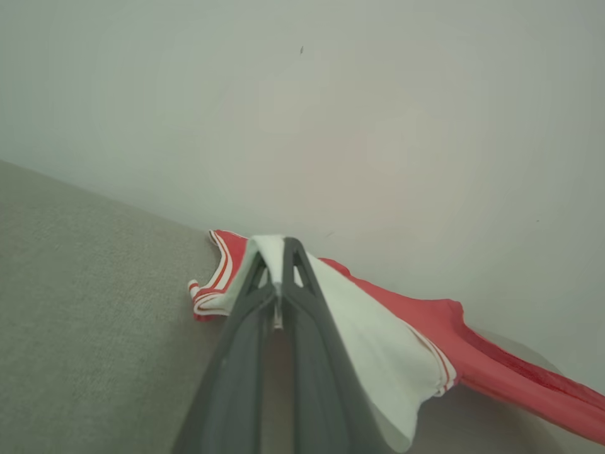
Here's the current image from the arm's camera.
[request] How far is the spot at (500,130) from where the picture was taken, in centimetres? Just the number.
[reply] 54.5
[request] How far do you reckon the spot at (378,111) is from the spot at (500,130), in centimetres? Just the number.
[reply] 22.3
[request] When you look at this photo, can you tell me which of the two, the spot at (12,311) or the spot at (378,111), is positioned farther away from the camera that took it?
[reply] spot at (378,111)
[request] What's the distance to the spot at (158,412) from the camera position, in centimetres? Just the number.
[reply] 16.3
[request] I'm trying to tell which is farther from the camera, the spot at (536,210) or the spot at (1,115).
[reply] spot at (536,210)
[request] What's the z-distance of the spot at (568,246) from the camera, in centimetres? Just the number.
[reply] 68.8
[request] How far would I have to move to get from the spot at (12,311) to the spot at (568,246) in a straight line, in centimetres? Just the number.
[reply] 91.3
